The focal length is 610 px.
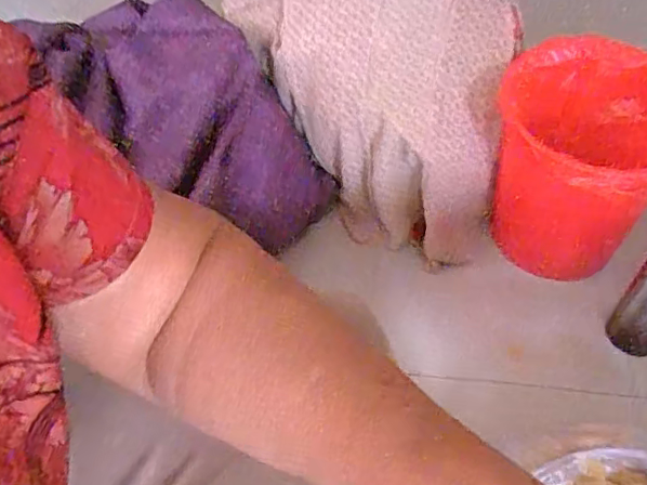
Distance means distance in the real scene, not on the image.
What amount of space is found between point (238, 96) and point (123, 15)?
19.4cm

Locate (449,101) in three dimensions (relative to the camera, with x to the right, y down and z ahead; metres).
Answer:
(0.174, -0.194, 0.826)

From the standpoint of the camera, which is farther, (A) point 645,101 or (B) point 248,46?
(B) point 248,46

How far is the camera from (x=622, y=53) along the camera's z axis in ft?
2.621

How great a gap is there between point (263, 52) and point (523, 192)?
1.443 ft

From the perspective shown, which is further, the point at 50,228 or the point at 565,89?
the point at 565,89

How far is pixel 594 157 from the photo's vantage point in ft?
2.717

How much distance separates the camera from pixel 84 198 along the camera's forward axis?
0.235 metres

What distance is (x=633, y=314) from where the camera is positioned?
773mm

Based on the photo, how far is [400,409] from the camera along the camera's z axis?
0.237 metres

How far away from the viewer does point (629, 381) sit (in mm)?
799

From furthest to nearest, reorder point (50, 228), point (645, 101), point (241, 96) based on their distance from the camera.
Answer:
point (241, 96)
point (645, 101)
point (50, 228)

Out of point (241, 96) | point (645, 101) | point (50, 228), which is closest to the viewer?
point (50, 228)

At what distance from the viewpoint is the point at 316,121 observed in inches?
37.03

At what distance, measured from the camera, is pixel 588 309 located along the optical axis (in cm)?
85.6

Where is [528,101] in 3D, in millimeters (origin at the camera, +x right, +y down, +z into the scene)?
(287, -197, 833)

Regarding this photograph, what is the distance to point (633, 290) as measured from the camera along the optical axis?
76.9cm

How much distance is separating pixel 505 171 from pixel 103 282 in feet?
2.344

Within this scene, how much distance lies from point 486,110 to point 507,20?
5.46 inches

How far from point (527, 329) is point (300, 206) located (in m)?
0.415

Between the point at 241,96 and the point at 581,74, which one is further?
the point at 241,96

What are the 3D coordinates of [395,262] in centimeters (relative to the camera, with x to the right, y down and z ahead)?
(11.5, 3.1, 95.8)

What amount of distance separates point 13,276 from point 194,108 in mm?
750
